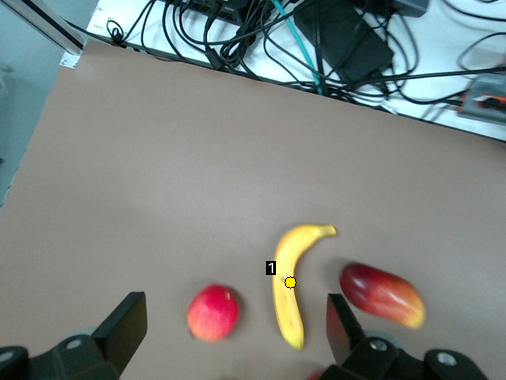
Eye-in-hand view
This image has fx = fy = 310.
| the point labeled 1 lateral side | Right |
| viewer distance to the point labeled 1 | 45.8 centimeters |
